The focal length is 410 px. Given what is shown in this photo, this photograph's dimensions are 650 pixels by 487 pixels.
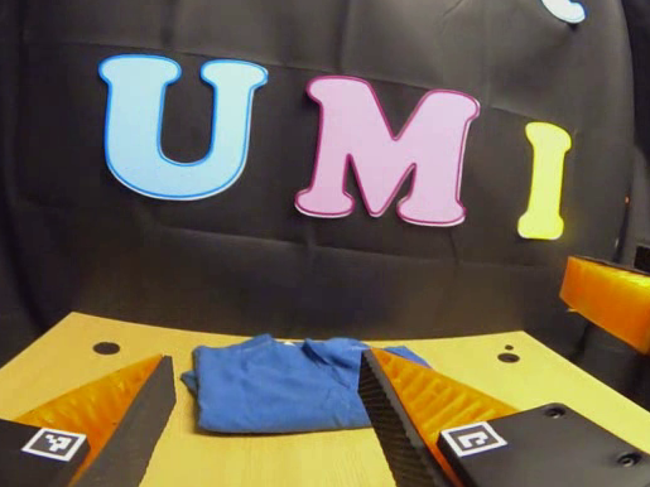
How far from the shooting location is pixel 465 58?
0.76m

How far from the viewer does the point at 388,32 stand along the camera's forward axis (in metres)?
0.71

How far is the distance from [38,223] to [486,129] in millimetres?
994

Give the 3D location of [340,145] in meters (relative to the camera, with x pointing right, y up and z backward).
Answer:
(0.032, 0.213, -0.759)

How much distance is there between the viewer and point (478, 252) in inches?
34.39

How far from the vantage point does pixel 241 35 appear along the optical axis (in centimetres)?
66.1

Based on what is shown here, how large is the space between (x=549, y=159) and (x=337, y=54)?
55.5 cm

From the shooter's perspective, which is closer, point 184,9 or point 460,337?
point 184,9

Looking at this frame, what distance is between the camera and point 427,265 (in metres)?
0.87

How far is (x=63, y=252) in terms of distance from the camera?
0.73 m

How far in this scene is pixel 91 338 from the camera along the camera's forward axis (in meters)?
0.67

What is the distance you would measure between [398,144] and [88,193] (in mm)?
636

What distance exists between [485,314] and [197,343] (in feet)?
2.18

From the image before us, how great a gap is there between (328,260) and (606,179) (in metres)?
0.76

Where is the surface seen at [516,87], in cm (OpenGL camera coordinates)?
(45.1, 37.4, -77.9)

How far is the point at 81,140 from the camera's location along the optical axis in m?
0.67

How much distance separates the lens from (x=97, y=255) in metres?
0.75

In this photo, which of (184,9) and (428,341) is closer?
(184,9)

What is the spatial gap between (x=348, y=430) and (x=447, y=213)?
0.54 m

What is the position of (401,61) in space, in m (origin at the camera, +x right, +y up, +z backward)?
(0.170, 0.411, -0.734)
